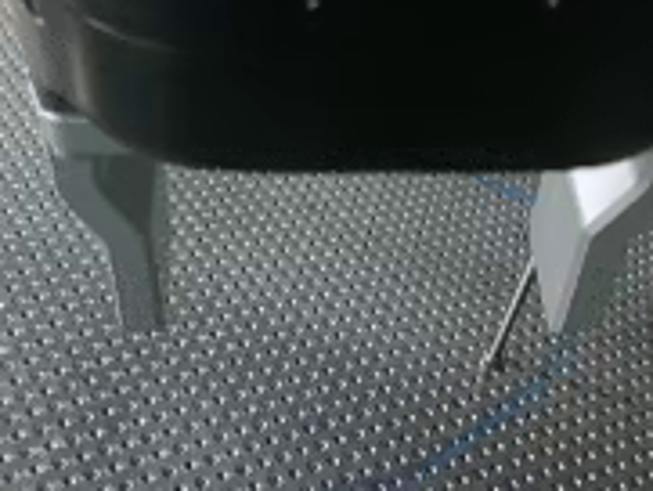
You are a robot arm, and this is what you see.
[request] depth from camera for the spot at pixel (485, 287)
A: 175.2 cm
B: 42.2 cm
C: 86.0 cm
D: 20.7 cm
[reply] C: 86.0 cm
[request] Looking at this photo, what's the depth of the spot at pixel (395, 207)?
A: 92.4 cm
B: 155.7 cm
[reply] A: 92.4 cm
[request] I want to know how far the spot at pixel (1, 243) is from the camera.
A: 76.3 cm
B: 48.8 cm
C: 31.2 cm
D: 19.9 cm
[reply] A: 76.3 cm
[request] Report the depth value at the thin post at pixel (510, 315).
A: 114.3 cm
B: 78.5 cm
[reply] B: 78.5 cm
